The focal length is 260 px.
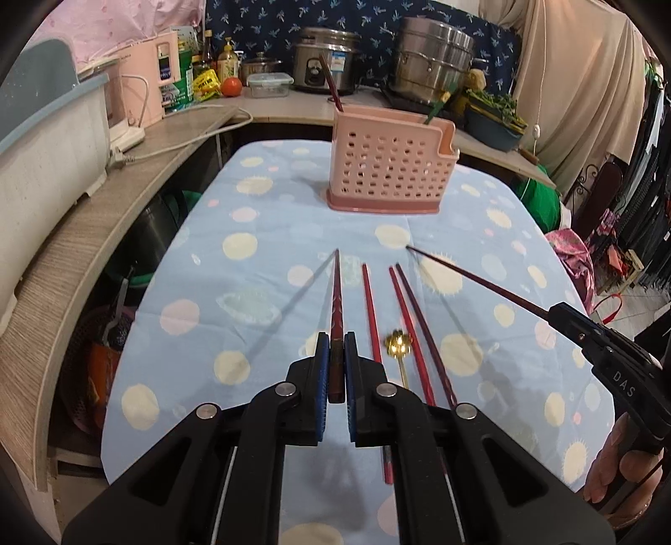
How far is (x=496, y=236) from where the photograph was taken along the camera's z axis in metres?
0.385

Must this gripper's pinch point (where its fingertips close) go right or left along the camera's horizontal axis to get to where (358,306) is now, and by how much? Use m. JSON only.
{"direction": "right", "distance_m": 0.024}

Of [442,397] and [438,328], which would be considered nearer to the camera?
[442,397]

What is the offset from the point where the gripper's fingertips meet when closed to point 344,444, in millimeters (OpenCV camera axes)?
(7, 110, 51)

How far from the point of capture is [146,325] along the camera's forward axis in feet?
0.727

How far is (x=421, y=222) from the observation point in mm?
378

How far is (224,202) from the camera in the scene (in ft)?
1.193

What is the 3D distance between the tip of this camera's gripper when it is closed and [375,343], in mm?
125

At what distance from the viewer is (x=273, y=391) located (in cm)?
7.3

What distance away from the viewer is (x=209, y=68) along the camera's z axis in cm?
64.4

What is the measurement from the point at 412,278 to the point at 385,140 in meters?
0.179

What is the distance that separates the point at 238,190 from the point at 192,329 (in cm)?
24.7

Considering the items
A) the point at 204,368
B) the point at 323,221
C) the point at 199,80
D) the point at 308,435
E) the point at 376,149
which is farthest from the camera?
the point at 199,80

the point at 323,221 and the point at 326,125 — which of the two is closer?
the point at 323,221

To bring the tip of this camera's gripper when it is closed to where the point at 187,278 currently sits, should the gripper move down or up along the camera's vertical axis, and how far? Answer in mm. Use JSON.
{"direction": "up", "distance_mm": 27}

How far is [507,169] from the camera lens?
0.716 m

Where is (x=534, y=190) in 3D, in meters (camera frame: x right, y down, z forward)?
(0.806, -0.331, 0.780)

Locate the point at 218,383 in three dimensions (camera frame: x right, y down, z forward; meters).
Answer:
(-0.107, 0.101, 0.201)

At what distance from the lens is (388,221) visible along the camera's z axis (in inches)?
14.58

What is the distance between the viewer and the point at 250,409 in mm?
63

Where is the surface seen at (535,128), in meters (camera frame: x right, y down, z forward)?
(0.786, -0.568, 0.666)

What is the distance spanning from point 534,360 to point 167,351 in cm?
42.0

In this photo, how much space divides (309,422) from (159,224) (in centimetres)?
57.8

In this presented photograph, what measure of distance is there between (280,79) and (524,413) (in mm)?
966

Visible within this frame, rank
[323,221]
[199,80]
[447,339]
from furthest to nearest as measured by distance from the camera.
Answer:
1. [199,80]
2. [323,221]
3. [447,339]

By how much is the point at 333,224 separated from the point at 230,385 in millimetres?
243

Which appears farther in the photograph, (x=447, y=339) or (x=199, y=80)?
(x=199, y=80)
